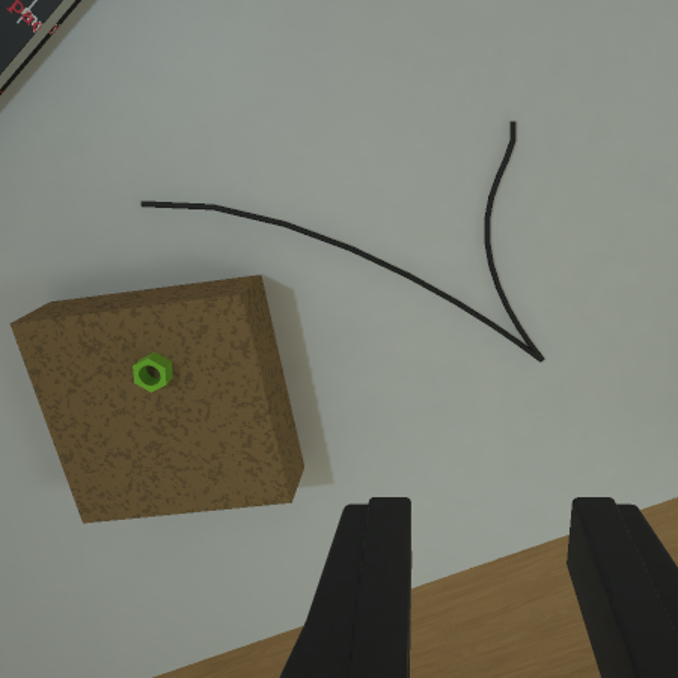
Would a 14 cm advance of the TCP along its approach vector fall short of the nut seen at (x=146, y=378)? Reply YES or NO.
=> YES
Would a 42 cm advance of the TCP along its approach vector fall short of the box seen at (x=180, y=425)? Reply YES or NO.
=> NO
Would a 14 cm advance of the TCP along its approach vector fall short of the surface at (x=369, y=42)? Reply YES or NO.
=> YES
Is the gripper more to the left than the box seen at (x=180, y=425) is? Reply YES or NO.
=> NO
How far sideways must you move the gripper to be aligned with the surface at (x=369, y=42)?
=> Left: 3.5 cm
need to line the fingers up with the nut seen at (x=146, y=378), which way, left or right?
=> Left
